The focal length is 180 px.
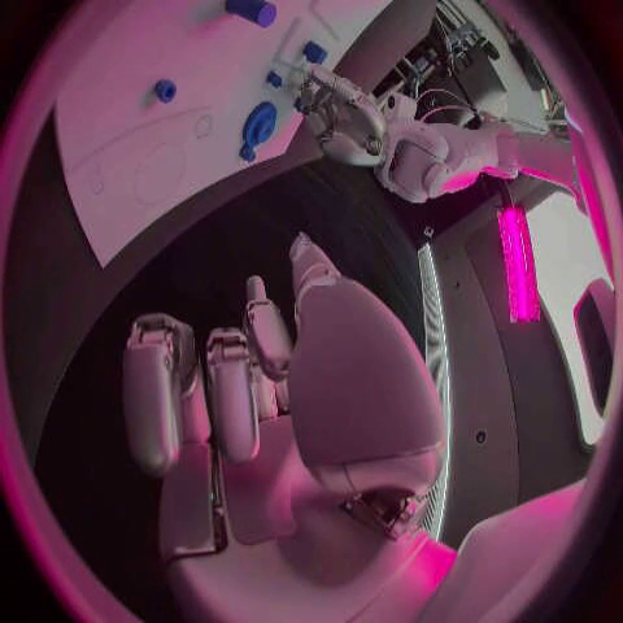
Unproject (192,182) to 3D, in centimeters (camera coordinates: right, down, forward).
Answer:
(-15.2, -13.8, 17.8)

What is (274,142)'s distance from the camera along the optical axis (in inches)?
10.94

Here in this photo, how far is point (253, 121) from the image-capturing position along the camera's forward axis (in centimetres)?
17.5

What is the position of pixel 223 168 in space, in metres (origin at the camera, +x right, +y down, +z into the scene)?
(-0.127, -0.176, 0.215)

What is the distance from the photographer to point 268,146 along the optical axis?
272 millimetres

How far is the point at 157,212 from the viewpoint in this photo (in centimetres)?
15.3

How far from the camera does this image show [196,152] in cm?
14.7

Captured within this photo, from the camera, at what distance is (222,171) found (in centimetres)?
22.0

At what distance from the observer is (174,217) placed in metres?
0.205

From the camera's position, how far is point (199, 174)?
0.179 meters

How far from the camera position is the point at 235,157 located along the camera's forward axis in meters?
0.221
